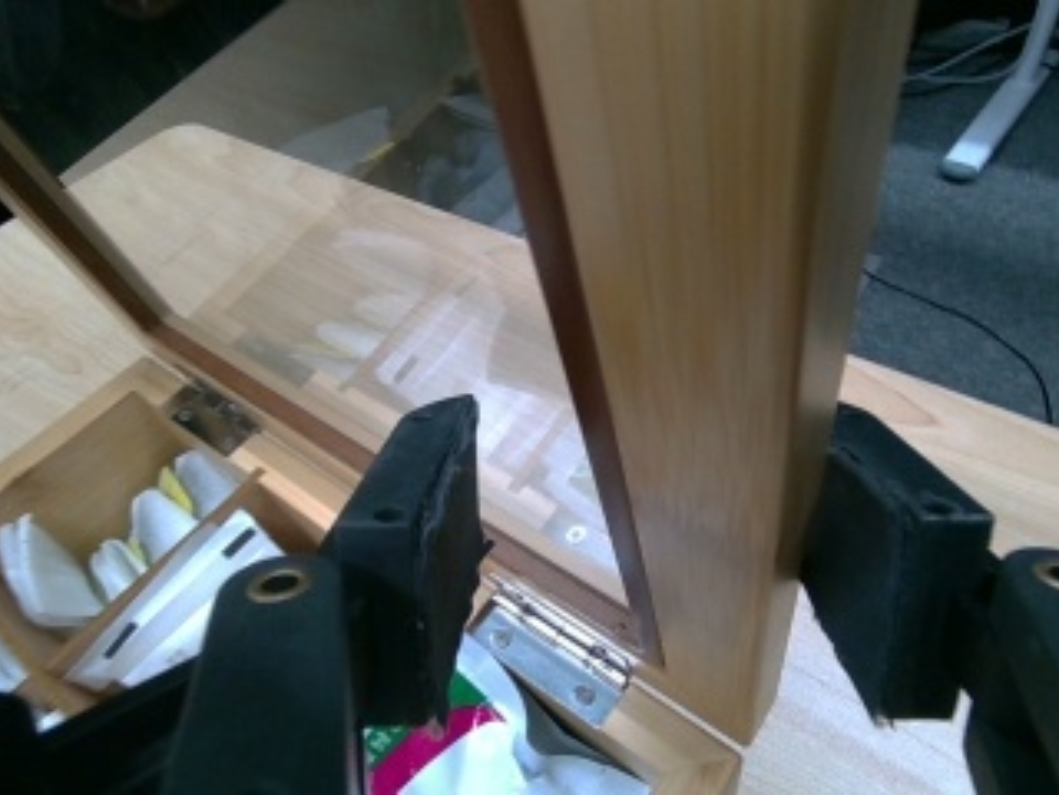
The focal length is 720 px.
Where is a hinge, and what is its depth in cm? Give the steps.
Location: (534, 637)
Edge pixels: (487, 610), (621, 696)
Size in the image = √((621 − 487)² + (696 − 610)²) = 159 px
True size ≈ 3.7 cm
Depth = focal length × true size / size in the image = 720 × 3.7 / 159 = 16.8 cm
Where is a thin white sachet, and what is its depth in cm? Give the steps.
Location: (47, 584)
Edge pixels: (12, 592), (72, 558)
Size in the image = √((72 − 12)² + (592 − 558)²) = 69 px
True size ≈ 1.9 cm
Depth = focal length × true size / size in the image = 720 × 1.9 / 69 = 19.8 cm
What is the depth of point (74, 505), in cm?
23.3
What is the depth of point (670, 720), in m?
0.148
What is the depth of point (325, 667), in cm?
5.3
